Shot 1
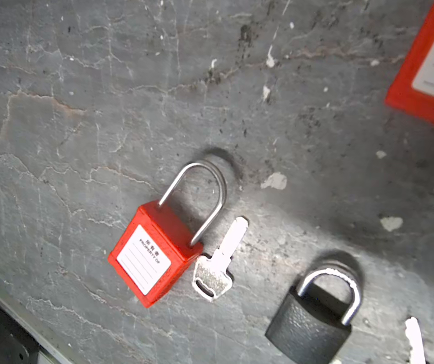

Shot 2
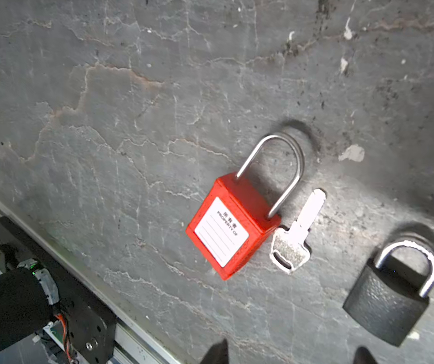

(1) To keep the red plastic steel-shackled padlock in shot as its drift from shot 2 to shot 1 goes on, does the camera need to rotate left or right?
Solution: Left
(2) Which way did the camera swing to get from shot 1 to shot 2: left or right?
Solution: Left
